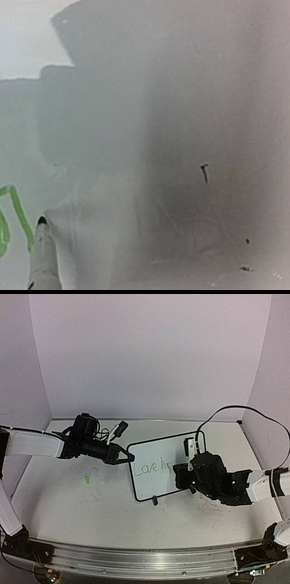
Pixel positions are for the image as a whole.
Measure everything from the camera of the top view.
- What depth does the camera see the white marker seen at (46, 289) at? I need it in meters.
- 0.109 meters from the camera.
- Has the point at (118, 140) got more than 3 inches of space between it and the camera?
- yep
